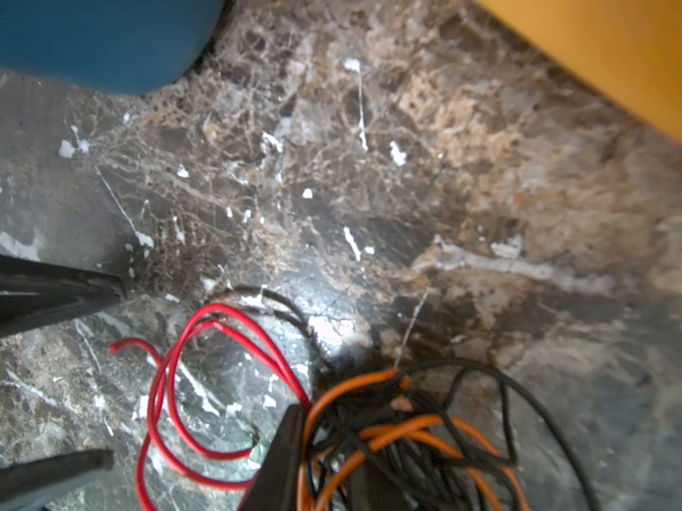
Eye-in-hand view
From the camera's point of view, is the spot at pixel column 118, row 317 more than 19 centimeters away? No.
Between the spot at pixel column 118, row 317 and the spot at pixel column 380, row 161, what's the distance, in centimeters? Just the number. 13.3
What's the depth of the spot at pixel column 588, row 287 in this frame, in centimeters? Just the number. 7.3
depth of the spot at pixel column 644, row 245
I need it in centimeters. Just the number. 6.9
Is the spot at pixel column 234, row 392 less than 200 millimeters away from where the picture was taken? Yes.
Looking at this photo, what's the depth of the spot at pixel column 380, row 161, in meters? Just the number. 0.083
